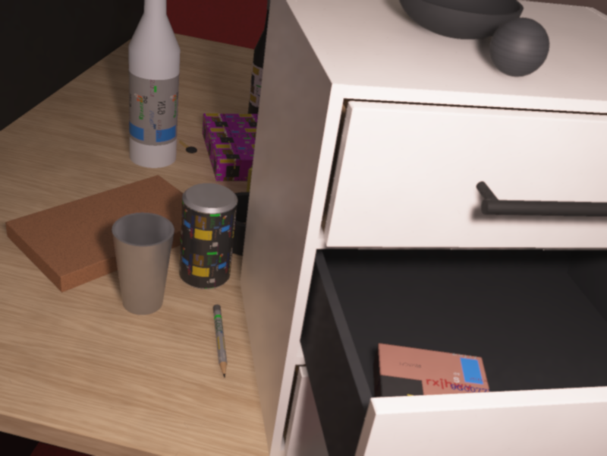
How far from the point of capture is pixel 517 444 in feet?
1.44

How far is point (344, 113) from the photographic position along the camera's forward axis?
49.0 centimetres

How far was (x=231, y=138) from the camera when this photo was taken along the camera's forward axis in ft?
3.69

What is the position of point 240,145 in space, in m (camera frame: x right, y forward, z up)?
(-0.104, 1.107, 0.135)

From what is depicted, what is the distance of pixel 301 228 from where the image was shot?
1.740ft

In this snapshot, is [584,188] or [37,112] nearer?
[584,188]

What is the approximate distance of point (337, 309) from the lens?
50.0 cm

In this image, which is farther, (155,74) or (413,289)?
(155,74)

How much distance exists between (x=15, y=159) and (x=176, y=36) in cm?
69.4

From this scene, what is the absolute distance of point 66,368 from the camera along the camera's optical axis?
0.71 meters

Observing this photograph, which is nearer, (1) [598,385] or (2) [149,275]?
(1) [598,385]

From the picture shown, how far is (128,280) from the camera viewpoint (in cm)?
76.5

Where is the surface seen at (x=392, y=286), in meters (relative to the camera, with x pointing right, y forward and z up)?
(0.091, 0.684, -0.059)

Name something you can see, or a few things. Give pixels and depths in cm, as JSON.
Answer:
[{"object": "bowl", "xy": [462, 20], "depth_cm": 53.6}, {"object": "ball", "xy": [519, 47], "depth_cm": 48.2}, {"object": "can", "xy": [207, 235], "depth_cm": 80.2}, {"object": "cup", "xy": [143, 260], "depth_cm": 74.4}]

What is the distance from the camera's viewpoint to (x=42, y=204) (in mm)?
959

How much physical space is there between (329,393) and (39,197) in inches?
25.27

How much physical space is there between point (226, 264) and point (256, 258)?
0.364ft

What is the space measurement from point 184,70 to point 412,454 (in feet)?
3.88
